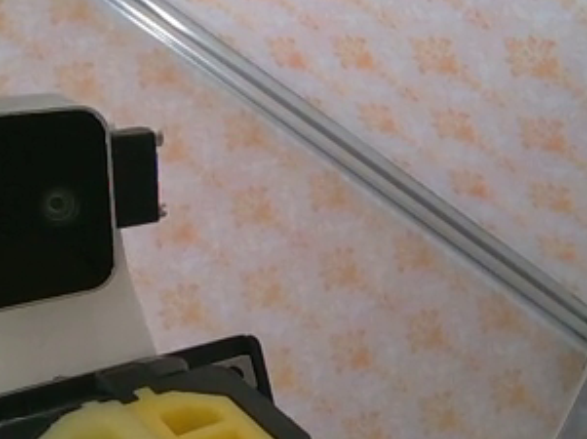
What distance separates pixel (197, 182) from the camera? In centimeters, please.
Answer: 86.4cm
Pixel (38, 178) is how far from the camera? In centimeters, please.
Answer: 15.9cm
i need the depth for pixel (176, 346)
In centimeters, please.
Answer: 81.0cm
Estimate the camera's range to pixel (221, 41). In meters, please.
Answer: 0.884m
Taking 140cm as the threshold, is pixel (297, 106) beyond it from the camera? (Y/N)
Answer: N
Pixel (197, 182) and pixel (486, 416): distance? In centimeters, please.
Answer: 42.7cm
